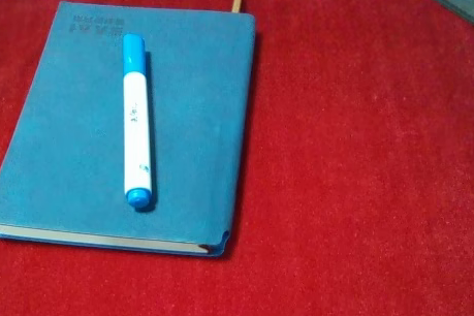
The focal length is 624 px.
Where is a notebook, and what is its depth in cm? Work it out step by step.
Position in the image: (66, 152)
Opposite edges: (21, 115), (244, 138)
Apparent span = sqrt((244 - 21)^2 + (138 - 115)^2) = 224 px
Physical span: about 15.1 cm
Distance = focal length * physical span / apparent span = 624 * 15.1 / 224 = 42.1 cm
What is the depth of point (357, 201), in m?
0.401
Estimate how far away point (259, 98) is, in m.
0.450
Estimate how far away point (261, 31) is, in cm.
48.7
